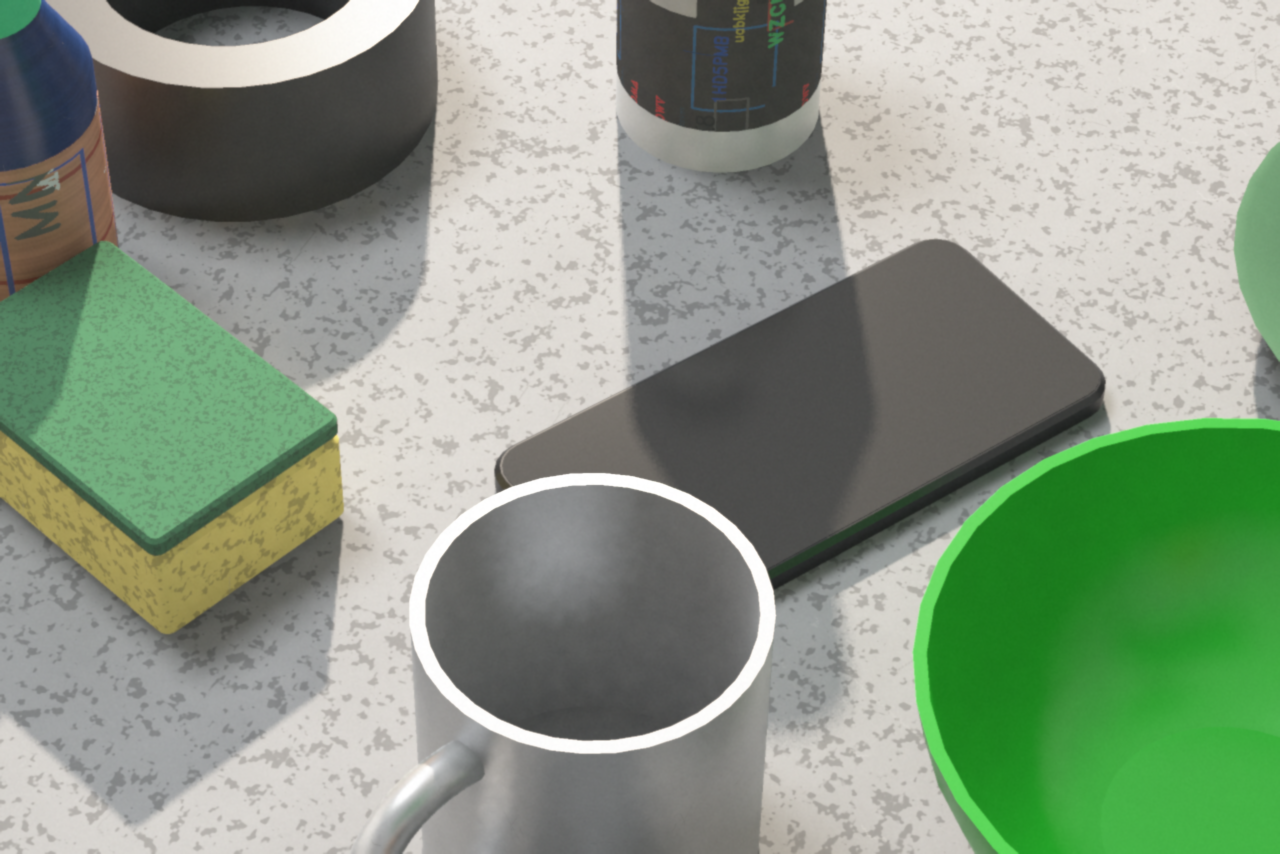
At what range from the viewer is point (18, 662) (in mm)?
772

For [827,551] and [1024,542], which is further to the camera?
[827,551]

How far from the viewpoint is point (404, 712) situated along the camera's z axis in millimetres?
763

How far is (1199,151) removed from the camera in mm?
905

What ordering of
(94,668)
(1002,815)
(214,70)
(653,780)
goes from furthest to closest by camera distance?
(214,70) > (94,668) > (1002,815) > (653,780)

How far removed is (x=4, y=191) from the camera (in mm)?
797

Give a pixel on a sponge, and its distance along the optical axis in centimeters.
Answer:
(155,438), 77.4 centimeters

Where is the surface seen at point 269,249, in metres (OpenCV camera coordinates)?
(-0.100, -0.048, 0.872)

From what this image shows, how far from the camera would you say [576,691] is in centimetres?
75.6

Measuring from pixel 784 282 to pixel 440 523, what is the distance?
0.125 metres

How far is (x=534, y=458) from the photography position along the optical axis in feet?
2.654

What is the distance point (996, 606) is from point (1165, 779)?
0.057 m

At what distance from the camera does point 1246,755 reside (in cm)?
75.3

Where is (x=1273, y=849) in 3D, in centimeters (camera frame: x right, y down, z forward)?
(14.4, 9.6, 73.4)

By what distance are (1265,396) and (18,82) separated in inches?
12.90

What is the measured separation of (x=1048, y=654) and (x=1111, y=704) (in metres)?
0.021

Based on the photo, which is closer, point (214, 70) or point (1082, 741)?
point (1082, 741)

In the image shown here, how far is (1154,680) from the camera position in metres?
0.763
